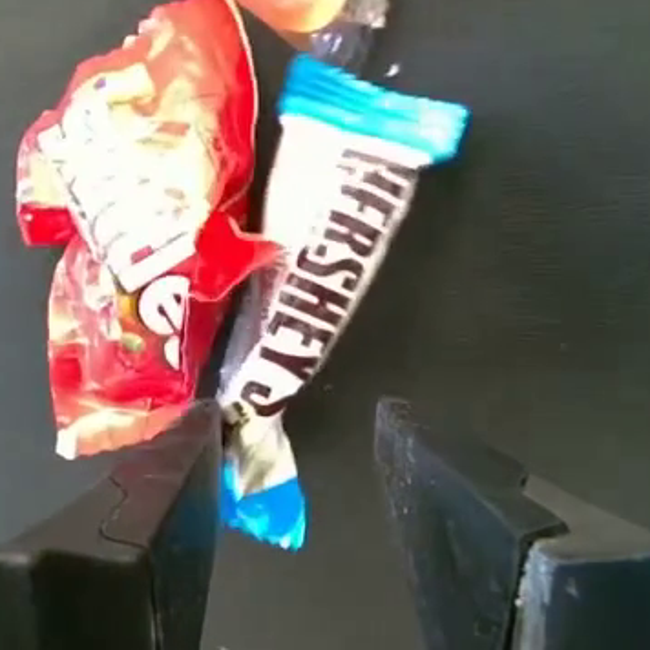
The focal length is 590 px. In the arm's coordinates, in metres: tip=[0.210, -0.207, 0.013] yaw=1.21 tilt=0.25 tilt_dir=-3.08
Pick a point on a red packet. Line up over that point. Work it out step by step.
Red packet: at (134, 223)
Where the gripper would land: (309, 393)
Error right in the picture ~ -0.032 m
Error up in the picture ~ 0.036 m
Picture right, in the arm's axes = (cos(yaw), sin(yaw)) = (cos(1.21), sin(1.21)) = (0.353, 0.936)
Picture up, in the arm's axes = (-sin(yaw), cos(yaw)) = (-0.936, 0.353)
Move = error right * picture right + error up * picture up = -0.032 * (0.353, 0.936) + 0.036 * (-0.936, 0.353) = (-0.045, -0.017) m
New position = tip + move = (0.210, -0.207) + (-0.045, -0.017) = (0.165, -0.224) m
Length of the move = sqrt((-0.045)**2 + (-0.017)**2) = 0.048 m
Already lined up (within 0.02 m)? 0.048 >= 0.02, so no
